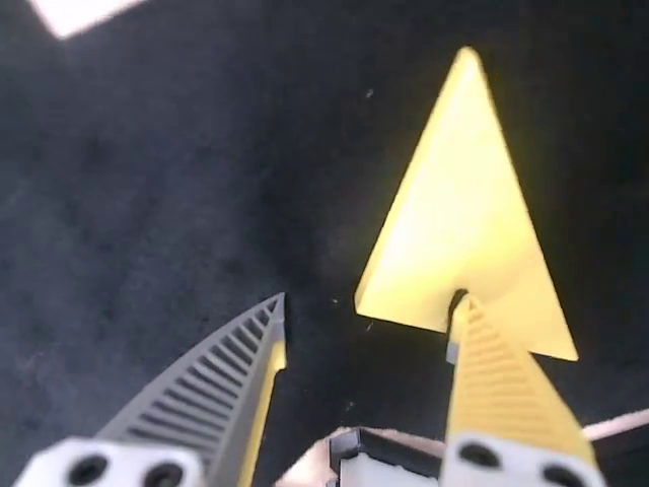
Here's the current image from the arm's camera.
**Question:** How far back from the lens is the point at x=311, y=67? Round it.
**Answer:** 10cm

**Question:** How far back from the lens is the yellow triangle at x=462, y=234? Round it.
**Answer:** 12cm

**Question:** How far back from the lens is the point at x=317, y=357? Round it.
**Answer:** 14cm

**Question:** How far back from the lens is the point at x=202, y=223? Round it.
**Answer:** 12cm

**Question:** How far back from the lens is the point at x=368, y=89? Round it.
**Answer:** 10cm

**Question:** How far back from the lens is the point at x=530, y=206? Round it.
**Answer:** 11cm

